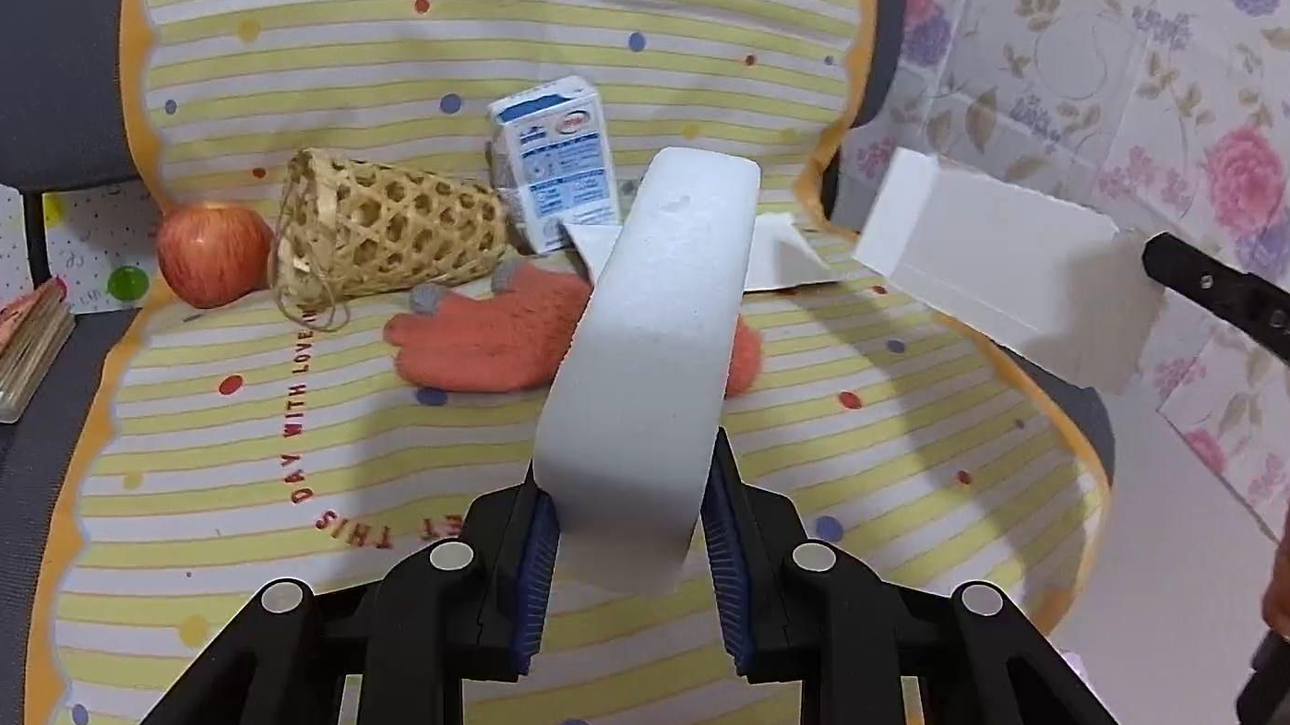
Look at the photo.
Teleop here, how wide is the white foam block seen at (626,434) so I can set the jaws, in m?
0.029 metres
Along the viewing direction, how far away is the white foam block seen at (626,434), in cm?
9.4 centimetres
